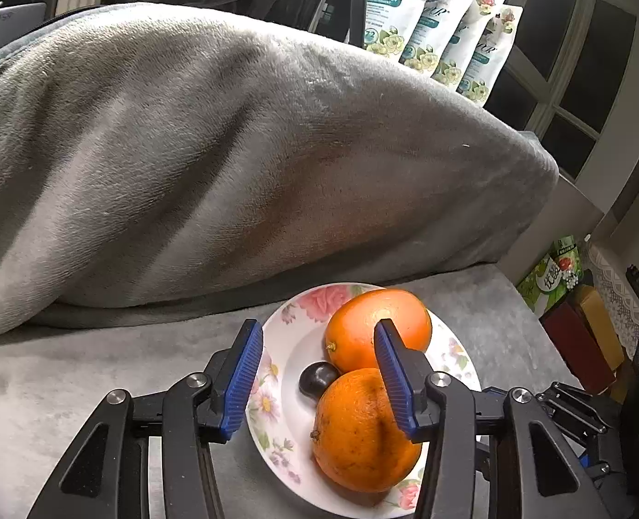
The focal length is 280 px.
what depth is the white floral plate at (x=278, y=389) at 16.3 cm
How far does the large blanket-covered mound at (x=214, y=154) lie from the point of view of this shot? 12.0 cm
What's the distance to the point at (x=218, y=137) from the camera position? 11.4 cm
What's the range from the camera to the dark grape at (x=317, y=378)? 17.4 cm
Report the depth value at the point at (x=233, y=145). 12.3 cm
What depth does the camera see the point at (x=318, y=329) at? 20.6 cm
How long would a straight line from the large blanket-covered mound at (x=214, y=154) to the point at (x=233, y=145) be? 1.0 cm
